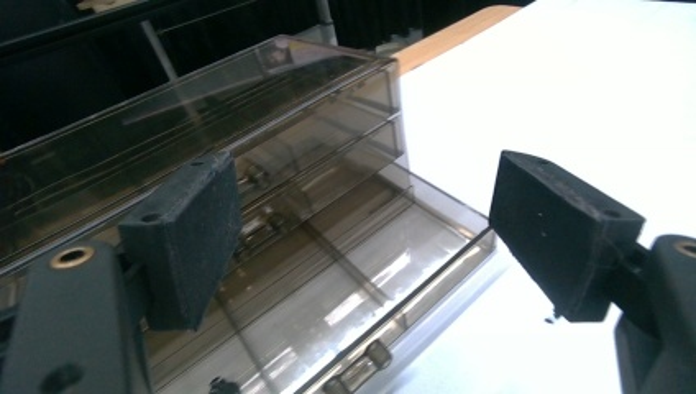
What distance is there between the surface at (x=445, y=66) and the surface at (x=468, y=142)? Roughly is fine.
159 mm
the camera and the surface at (x=94, y=146) more than 300 mm apart? Return a boolean.
false
Now find how far the surface at (x=33, y=179) is from the surface at (x=94, y=146). Roughly is fine.
40 mm
Distance of the surface at (x=358, y=76) relative to the surface at (x=363, y=64)? Roughly is fine.
16 mm
Work out whether the surface at (x=504, y=43) or the surface at (x=468, y=142) is the more distant one.
the surface at (x=504, y=43)
Pick the nearer of the surface at (x=445, y=66) and the surface at (x=358, y=76).
the surface at (x=358, y=76)
Compute the depth of the surface at (x=33, y=179) in camera coordinates. Roughly is fine.
226 mm
Less than 300 mm between the lens and the surface at (x=363, y=64)? Return a boolean.
true
